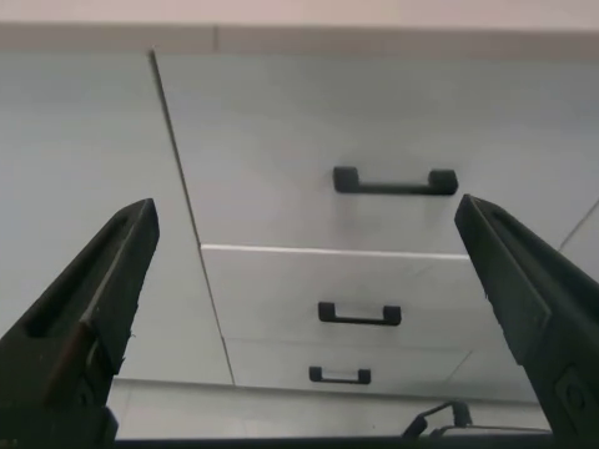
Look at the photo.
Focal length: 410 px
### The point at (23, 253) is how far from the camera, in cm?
~44.5 centimetres

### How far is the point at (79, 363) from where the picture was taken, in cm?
~7.6 centimetres

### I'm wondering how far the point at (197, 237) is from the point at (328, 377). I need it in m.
~0.415 metres

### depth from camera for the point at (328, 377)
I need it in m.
~0.711 metres

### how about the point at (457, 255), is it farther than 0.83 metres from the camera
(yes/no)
no

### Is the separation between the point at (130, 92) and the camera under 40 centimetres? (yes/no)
yes

